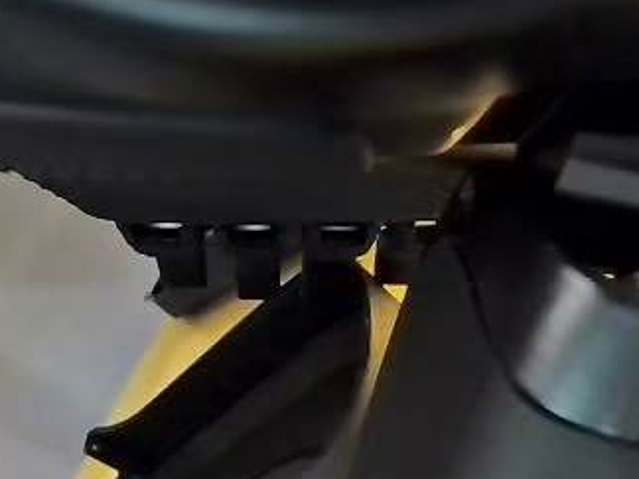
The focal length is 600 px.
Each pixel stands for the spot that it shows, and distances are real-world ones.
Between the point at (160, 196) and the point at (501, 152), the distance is 5 centimeters.
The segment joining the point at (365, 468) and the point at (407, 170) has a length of 4 centimeters.
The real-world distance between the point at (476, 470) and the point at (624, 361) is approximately 2 centimeters.
